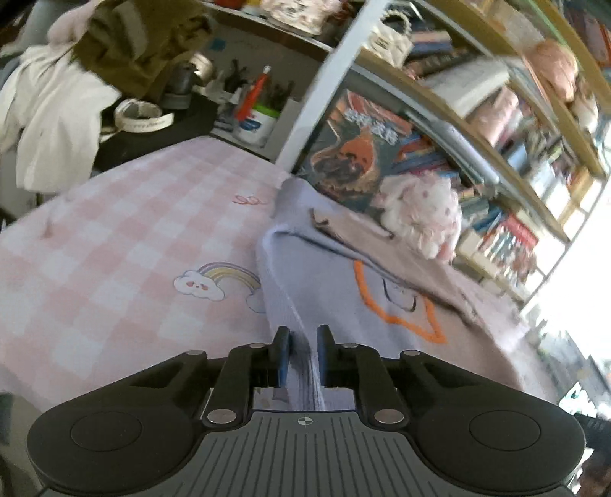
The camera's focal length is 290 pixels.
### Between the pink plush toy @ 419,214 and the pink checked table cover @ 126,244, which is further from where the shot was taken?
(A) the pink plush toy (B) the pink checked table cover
(A) the pink plush toy

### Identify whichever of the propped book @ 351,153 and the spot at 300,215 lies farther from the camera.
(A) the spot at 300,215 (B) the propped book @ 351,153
(B) the propped book @ 351,153

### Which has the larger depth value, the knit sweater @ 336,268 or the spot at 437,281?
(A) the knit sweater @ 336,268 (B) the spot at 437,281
(B) the spot at 437,281

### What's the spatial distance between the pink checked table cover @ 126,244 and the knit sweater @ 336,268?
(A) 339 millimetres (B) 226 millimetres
(B) 226 millimetres

